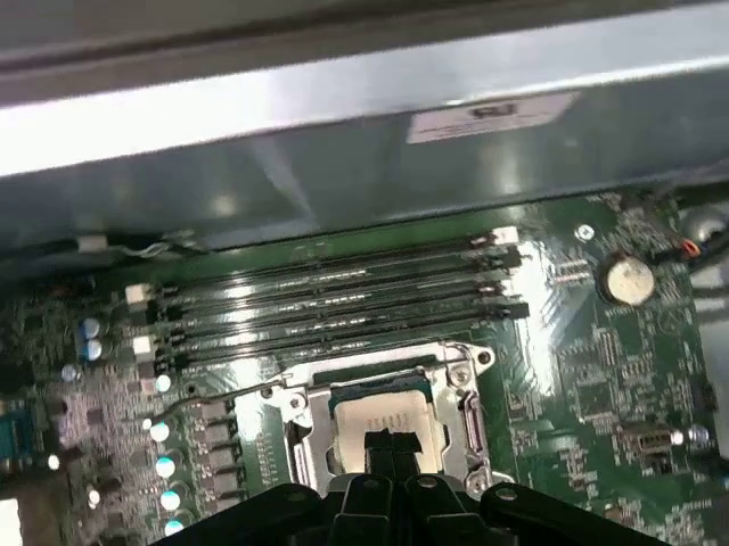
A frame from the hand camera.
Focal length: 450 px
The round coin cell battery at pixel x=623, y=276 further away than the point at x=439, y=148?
yes
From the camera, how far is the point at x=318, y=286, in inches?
around 7.6 inches
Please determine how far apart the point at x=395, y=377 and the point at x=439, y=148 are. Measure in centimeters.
around 11.6 centimeters
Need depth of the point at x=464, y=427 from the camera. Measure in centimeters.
around 18.9 centimeters
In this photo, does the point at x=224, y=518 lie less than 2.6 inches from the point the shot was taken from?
no
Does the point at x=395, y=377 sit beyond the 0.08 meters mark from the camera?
yes
